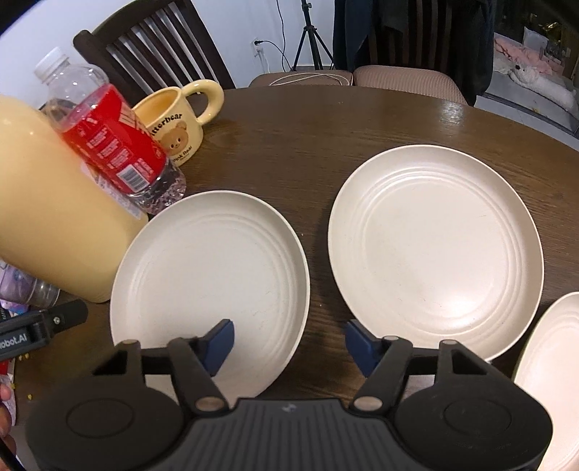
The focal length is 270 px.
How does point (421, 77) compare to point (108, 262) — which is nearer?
point (108, 262)

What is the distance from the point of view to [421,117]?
10.67 inches

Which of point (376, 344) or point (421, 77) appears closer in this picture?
point (376, 344)

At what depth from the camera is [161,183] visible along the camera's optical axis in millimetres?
251

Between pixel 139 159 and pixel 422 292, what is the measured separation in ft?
0.904

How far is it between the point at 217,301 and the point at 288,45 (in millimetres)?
1444

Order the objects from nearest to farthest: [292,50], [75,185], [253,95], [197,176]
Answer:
1. [75,185]
2. [197,176]
3. [253,95]
4. [292,50]

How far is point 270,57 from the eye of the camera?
1.085 metres

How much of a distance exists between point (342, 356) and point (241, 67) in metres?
1.265

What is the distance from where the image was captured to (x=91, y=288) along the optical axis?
22.9 cm

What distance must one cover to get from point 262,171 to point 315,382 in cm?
21.5

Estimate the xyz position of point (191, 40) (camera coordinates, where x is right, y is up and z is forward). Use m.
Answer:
(-0.311, 0.694, 0.589)

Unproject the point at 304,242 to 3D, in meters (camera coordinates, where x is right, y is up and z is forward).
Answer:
(0.013, 0.016, 0.238)

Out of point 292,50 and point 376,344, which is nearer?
point 376,344

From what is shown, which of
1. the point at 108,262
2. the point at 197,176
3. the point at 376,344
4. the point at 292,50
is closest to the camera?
the point at 376,344

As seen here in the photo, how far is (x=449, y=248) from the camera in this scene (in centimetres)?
20.2

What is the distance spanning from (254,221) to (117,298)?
0.521 ft

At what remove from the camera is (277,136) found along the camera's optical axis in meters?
0.298

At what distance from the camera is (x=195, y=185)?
0.966 feet

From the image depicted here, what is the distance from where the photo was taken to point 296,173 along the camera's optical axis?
0.270 metres

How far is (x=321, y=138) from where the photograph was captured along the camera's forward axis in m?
0.283

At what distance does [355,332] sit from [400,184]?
0.163 metres

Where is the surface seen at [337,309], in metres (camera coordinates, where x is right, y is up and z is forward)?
(0.037, -0.039, 0.211)
